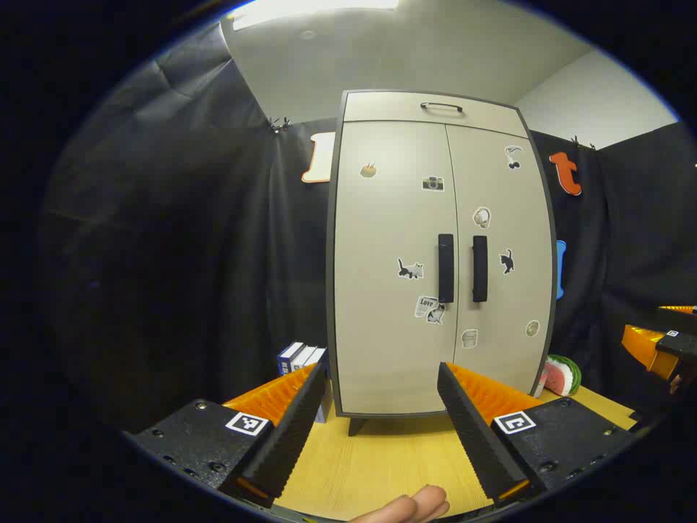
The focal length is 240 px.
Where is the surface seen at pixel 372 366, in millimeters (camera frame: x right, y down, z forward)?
(44, 252, 444)

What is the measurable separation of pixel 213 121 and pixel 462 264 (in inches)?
31.98

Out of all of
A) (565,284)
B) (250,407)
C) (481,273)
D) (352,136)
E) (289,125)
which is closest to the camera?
(250,407)

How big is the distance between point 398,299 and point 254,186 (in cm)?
78.0

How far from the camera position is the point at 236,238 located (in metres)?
0.768

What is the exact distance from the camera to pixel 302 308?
0.931 m

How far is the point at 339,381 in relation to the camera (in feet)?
1.487

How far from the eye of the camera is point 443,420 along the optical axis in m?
0.504

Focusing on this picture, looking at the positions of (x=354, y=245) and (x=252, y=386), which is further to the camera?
(x=252, y=386)

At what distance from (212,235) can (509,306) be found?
818mm

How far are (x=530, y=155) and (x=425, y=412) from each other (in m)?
0.782

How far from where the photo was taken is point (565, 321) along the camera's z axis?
643 mm

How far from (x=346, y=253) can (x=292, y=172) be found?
0.714m

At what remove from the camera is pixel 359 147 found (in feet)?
1.508

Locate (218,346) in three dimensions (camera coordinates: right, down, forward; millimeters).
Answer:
(-434, 304, 629)

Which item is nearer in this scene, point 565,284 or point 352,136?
point 352,136

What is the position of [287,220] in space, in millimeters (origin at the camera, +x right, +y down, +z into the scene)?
(-260, -196, 951)

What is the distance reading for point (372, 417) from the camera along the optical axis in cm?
44.7

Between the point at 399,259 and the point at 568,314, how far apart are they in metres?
0.904

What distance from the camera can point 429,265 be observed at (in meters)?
0.431

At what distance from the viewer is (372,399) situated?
444 mm

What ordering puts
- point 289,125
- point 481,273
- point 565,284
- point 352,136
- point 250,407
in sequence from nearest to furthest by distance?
point 250,407
point 481,273
point 352,136
point 565,284
point 289,125
